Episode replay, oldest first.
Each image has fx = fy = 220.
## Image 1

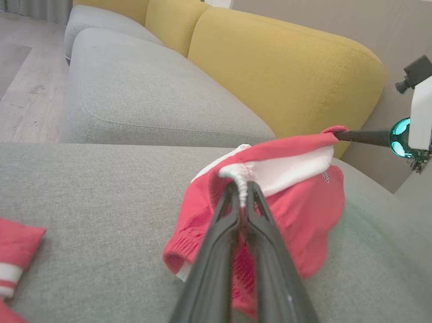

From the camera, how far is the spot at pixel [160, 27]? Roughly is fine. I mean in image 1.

1850 mm

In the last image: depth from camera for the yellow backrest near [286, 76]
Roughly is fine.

752 mm

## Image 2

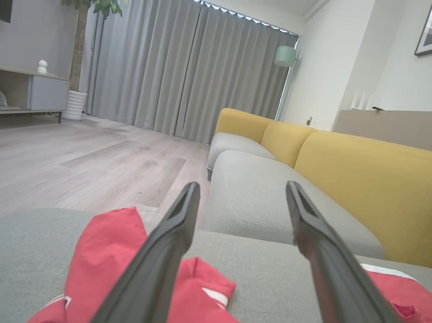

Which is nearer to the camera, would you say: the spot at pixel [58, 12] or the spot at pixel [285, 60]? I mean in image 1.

the spot at pixel [285, 60]

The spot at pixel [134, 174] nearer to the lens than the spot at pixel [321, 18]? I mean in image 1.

yep

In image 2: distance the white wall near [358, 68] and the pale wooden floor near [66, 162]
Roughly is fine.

2310 mm

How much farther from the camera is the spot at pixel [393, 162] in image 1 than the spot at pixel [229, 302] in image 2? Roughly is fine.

454 mm

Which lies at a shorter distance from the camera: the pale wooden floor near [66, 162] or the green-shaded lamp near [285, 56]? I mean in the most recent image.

the pale wooden floor

